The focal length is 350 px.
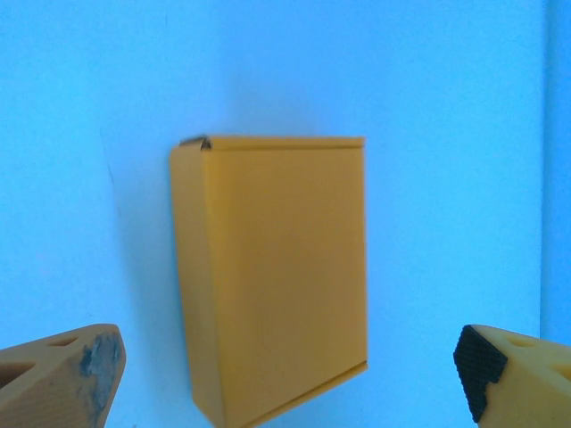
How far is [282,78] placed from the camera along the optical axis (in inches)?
8.88

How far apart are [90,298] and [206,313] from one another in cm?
6.1

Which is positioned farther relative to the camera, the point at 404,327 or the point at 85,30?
the point at 404,327

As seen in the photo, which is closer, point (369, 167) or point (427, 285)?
point (369, 167)

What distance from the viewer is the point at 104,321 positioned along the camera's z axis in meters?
0.178

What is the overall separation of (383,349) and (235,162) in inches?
9.17

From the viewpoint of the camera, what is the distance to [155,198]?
0.187m

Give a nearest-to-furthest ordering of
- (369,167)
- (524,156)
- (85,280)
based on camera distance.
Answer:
(85,280), (369,167), (524,156)

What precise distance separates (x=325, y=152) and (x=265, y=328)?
0.094m

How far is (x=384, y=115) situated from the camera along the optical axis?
28.2cm

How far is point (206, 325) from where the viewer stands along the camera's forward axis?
167 mm

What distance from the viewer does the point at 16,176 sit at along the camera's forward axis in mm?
153

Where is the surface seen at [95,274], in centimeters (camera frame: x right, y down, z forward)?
(-9.6, 3.0, 17.4)

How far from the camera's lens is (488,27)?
35.7cm

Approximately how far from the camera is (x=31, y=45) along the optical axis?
0.152 metres

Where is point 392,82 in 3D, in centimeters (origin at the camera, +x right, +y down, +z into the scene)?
(8.5, -10.7, 28.3)

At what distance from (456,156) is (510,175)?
119 millimetres

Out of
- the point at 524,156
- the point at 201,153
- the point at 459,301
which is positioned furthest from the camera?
the point at 524,156

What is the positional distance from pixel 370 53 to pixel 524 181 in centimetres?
29.5

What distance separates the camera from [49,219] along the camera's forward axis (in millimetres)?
161

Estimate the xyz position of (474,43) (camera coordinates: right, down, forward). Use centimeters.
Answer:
(18.7, -17.1, 34.5)

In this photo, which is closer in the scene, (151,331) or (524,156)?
(151,331)

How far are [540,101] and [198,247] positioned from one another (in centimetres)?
48.2
